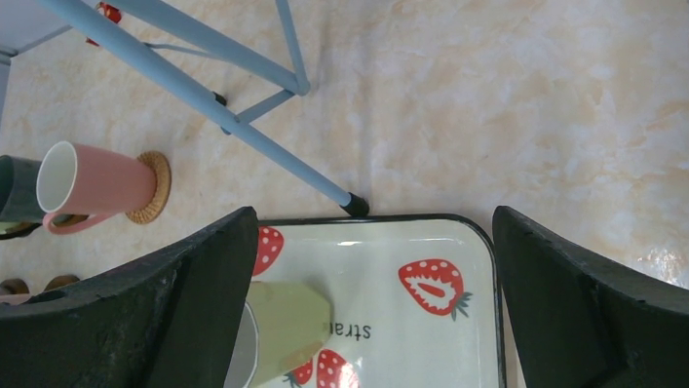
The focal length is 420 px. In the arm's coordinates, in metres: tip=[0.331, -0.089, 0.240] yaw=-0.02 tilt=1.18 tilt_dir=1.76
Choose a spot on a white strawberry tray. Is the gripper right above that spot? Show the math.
White strawberry tray: at (401, 270)
Going straight down, the gripper lands at: (504, 245)
Offset right in the image: about -0.092 m
Offset up in the image: about -0.020 m
Image right, in the arm's axes = (cos(yaw), sin(yaw)) = (cos(-0.02), sin(-0.02)) = (1.000, -0.020)
Image up, in the arm's axes = (-sin(yaw), cos(yaw)) = (0.020, 1.000)
Move = offset right * image right + offset up * image up = -0.092 * (1.000, -0.020) + (-0.020) * (0.020, 1.000) = (-0.092, -0.018) m
Target = tip + move = (0.331, -0.089) + (-0.092, -0.018) = (0.239, -0.107) m
Distance to move = sqrt((-0.092)^2 + (-0.018)^2) = 0.094 m
Lined up (within 0.02 m)? 0.094 >= 0.02, so no
